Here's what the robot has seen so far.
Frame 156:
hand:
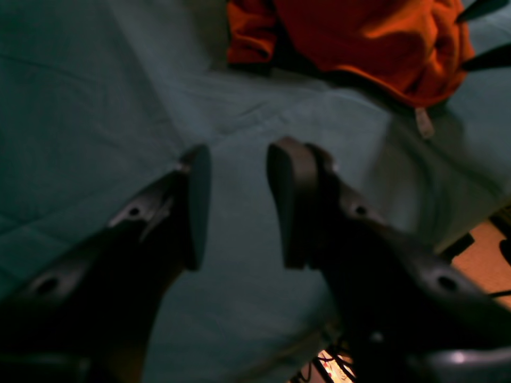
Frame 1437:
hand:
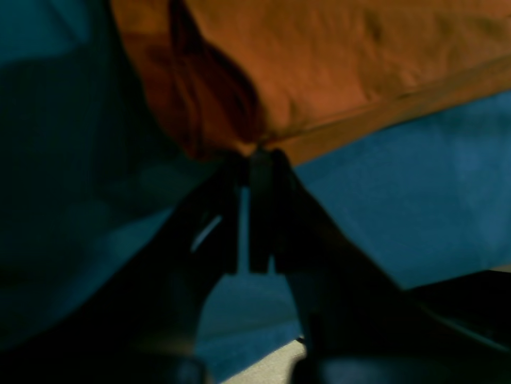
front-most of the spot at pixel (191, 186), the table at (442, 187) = spot at pixel (191, 186)
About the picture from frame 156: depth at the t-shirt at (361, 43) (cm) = 26
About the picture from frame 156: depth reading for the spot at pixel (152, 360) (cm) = 19
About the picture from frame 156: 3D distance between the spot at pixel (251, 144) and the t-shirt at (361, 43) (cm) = 14
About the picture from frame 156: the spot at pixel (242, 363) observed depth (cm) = 19
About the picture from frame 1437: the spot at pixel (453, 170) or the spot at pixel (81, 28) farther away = spot at pixel (453, 170)
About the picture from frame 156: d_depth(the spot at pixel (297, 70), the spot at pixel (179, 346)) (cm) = 9
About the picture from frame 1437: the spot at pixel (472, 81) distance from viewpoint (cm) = 20
